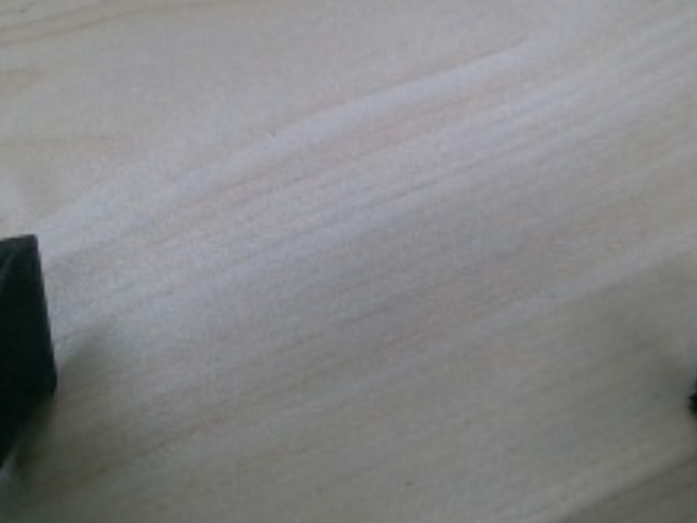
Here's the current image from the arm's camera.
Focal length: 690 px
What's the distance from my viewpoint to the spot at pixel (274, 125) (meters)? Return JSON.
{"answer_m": 0.121}
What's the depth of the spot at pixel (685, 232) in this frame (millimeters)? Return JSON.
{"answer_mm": 116}
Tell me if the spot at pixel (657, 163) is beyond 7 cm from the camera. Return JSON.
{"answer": true}
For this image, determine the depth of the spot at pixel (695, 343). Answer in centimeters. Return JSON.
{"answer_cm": 11.1}
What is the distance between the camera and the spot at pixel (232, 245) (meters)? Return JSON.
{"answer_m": 0.113}
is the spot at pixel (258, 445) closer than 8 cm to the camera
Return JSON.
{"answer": false}
